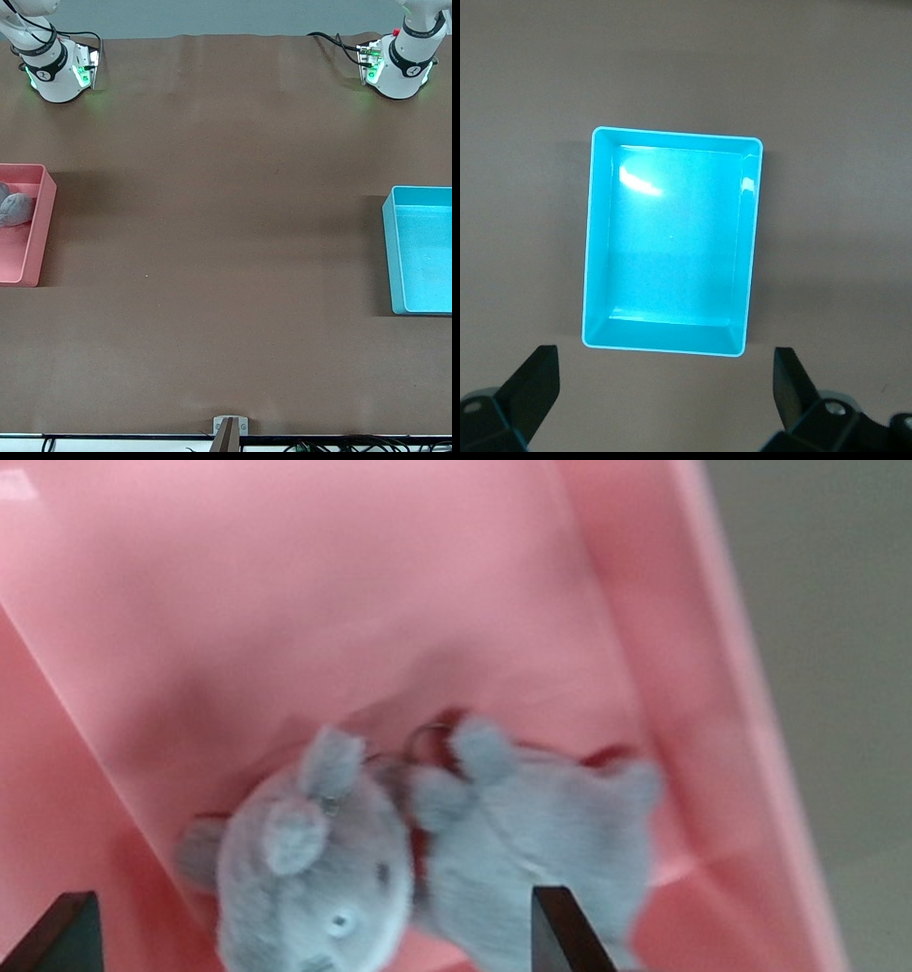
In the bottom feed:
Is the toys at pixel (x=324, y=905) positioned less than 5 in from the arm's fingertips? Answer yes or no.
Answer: yes
